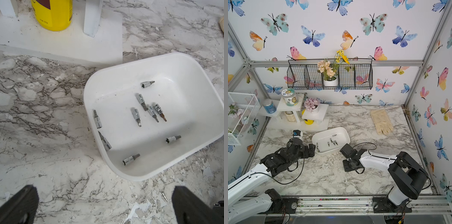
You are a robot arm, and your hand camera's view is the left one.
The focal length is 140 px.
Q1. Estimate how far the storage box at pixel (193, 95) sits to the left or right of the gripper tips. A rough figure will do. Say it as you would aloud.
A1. Nineteen centimetres right

